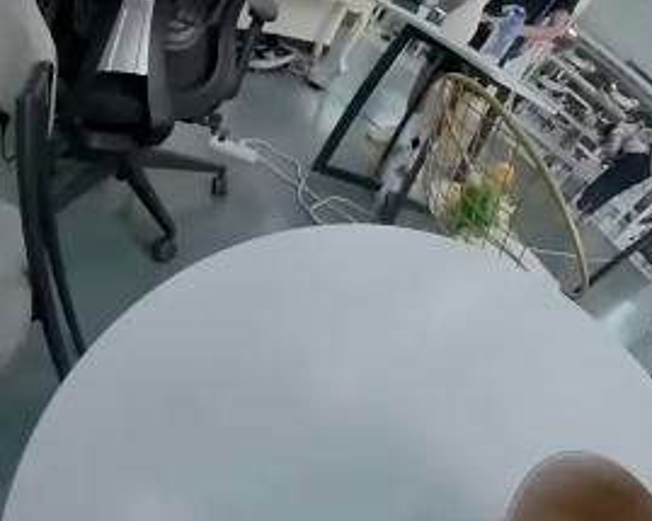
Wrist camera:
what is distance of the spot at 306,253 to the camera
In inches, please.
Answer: Around 8.6 in.
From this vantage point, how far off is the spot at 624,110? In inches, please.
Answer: I'd say 123.6 in.
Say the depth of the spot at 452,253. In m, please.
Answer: I'd say 0.273 m.
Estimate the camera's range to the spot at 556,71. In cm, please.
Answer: The camera is 362.9 cm from the spot at 556,71.
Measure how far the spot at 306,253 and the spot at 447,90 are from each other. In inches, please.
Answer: Looks like 24.6 in.
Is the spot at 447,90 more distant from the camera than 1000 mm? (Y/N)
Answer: N
